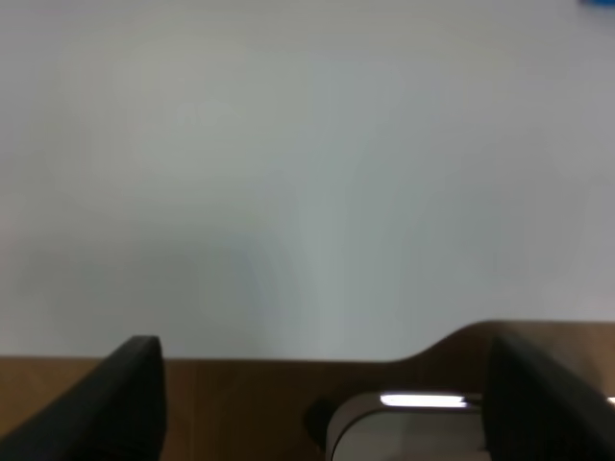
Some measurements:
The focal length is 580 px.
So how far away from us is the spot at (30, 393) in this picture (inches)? Depth: 9.7 inches.
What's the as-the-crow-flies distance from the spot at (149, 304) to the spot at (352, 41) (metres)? Looks like 0.132 metres.
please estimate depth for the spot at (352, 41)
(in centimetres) Roughly 23.5 centimetres from the viewpoint.
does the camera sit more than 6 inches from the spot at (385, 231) Yes.
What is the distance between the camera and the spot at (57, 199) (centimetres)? That's 23.0 centimetres.
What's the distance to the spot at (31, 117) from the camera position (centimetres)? Looks like 22.9 centimetres.
